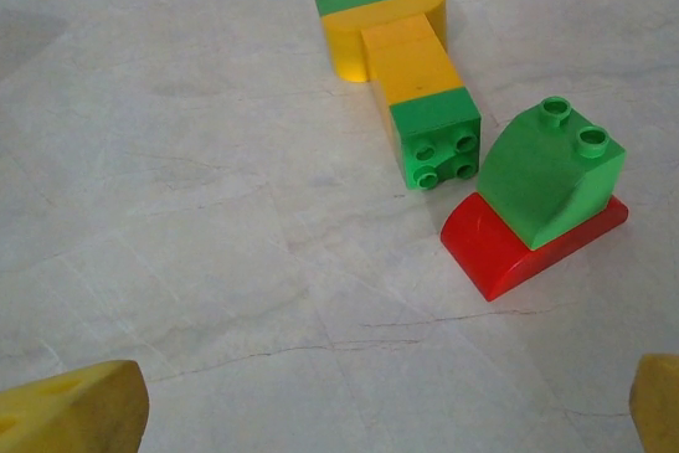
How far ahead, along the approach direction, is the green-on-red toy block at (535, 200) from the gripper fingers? About 68 mm.
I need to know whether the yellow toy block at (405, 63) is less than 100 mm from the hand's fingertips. Nope.
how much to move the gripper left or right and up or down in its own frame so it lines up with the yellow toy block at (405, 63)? 8 mm right, 33 mm up.
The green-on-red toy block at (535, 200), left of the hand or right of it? Right.
